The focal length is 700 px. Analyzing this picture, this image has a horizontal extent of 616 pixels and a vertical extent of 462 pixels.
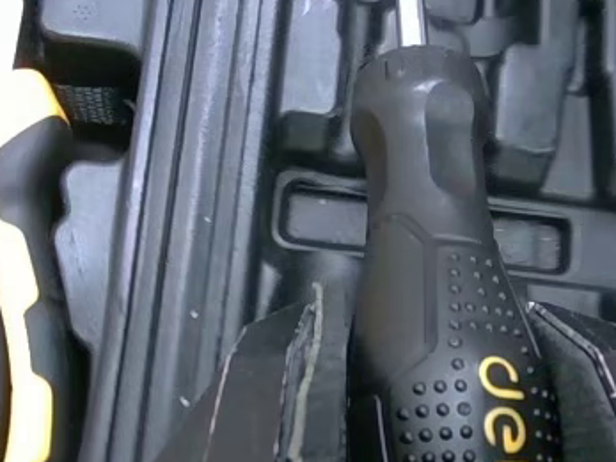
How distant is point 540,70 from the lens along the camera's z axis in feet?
0.495

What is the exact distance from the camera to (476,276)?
84mm

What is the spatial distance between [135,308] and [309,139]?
1.85 inches

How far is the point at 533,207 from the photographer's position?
0.149m

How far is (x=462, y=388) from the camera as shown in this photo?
72 mm

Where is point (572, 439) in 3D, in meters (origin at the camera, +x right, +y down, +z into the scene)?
(0.028, 0.022, 0.069)

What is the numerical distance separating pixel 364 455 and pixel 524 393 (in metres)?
0.019

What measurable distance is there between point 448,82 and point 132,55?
7.0 centimetres

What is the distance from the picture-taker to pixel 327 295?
8.6 cm

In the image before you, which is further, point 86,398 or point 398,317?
point 86,398

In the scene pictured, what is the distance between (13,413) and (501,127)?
0.362 feet

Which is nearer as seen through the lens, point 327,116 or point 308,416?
point 308,416

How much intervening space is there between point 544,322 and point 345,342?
0.082ft

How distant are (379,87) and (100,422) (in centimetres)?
7.6

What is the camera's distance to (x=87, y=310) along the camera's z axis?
5.28 inches

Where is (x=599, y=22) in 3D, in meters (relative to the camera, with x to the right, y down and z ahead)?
(0.066, -0.047, 0.155)

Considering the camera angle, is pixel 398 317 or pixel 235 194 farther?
pixel 235 194

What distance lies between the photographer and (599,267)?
147 mm

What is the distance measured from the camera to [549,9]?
15.3 cm

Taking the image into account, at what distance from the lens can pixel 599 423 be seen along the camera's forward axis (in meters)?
0.063

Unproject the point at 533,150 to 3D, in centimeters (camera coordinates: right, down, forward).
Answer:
(4.8, -1.7, 14.6)
